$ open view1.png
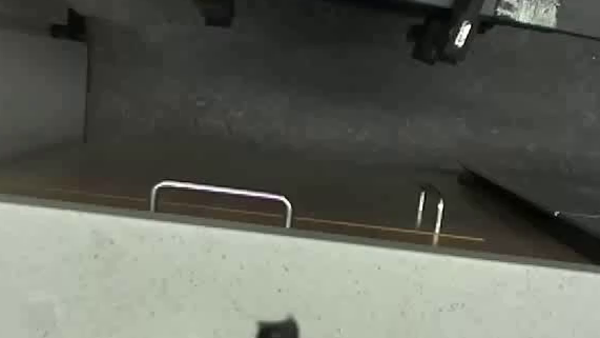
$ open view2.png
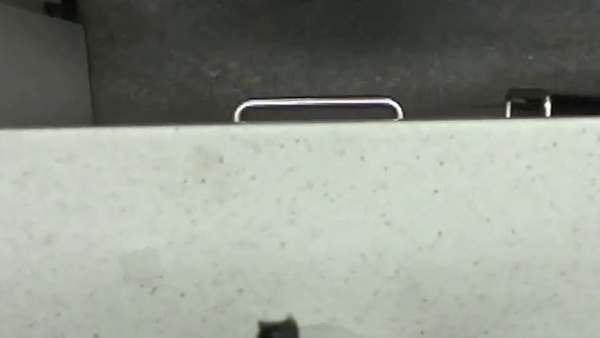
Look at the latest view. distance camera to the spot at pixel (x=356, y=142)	1.2 feet
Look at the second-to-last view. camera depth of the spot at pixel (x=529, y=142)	4.4 feet
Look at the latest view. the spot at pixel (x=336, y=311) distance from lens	1.3 feet
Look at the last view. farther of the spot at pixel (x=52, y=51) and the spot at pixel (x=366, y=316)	The spot at pixel (x=52, y=51)
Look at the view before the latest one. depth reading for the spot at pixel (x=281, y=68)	4.4 feet
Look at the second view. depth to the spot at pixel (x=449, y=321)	1.3 feet
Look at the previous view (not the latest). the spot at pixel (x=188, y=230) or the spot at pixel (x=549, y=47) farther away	The spot at pixel (x=549, y=47)
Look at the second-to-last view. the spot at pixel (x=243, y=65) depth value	4.4 feet
